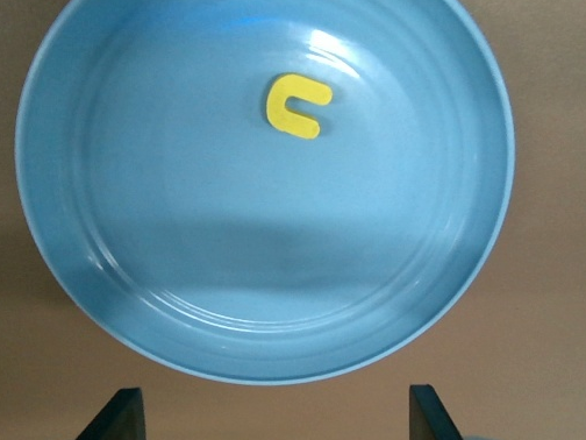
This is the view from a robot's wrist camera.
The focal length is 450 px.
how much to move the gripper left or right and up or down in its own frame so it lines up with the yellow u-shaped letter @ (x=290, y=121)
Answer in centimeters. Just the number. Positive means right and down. 0.4, -9.9
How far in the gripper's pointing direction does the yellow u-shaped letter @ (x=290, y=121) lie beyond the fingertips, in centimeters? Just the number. 2.7
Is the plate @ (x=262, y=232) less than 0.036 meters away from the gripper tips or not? No
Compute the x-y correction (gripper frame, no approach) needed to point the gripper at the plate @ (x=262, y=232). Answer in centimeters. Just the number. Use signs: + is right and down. -1.0, -5.2
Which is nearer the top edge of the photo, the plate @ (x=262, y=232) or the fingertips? The plate @ (x=262, y=232)
